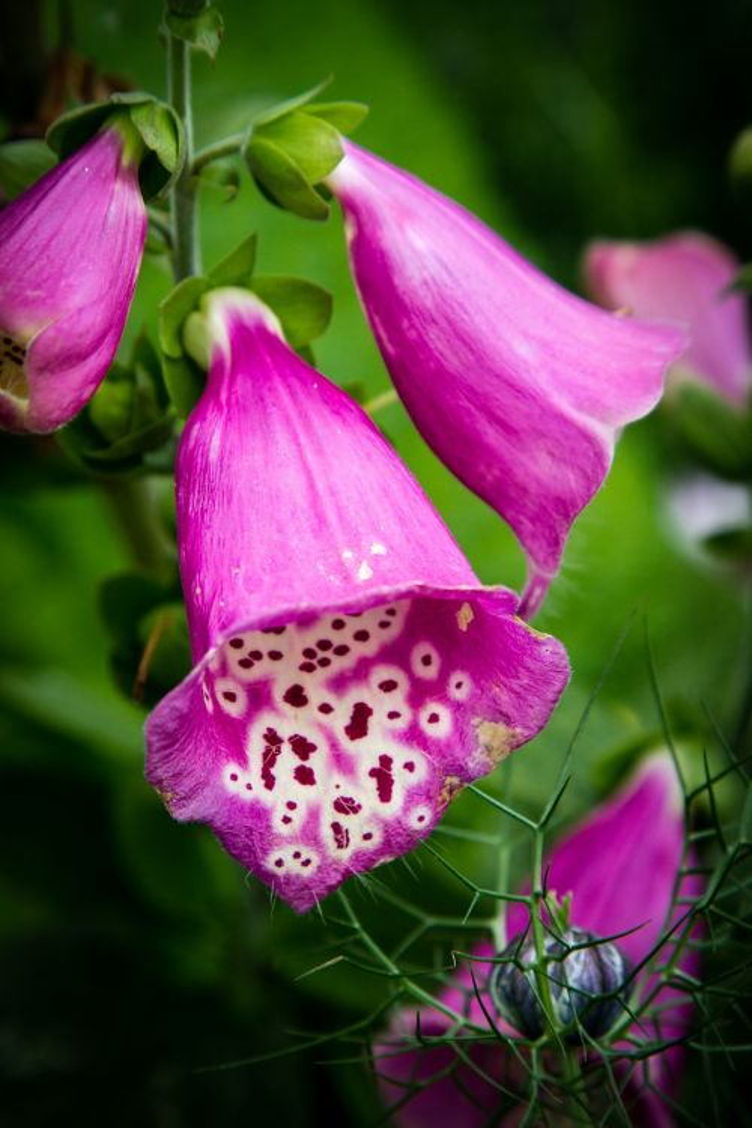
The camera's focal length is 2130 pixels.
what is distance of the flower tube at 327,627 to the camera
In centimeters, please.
About 17.1 cm from the camera.

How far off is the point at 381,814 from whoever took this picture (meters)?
The depth is 0.162 m.

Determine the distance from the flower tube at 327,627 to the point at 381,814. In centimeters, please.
It's about 1.7 cm.

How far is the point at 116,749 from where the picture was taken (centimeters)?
Roughly 24.7 cm from the viewpoint.

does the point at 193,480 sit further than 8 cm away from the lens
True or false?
True.

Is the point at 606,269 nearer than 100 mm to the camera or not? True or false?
False.

